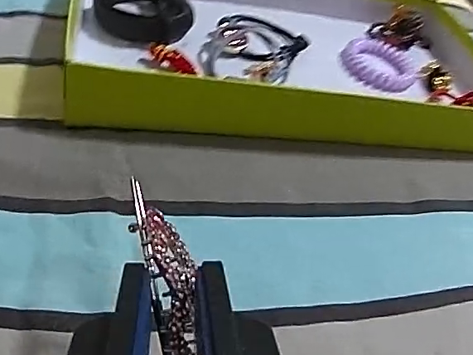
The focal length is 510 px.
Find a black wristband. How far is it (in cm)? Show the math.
Pixel: (166, 18)
Edges: (94, 12), (192, 12)
Size in pixels = 192 − 94 = 98 px
True size ≈ 5.8 cm
Depth = focal length × true size ÷ size in pixels = 510 × 5.8 ÷ 98 = 30.2 cm
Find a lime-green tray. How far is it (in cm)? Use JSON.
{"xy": [119, 97], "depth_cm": 22.5}
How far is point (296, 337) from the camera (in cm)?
17.0
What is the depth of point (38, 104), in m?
0.242
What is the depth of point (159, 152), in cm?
23.0
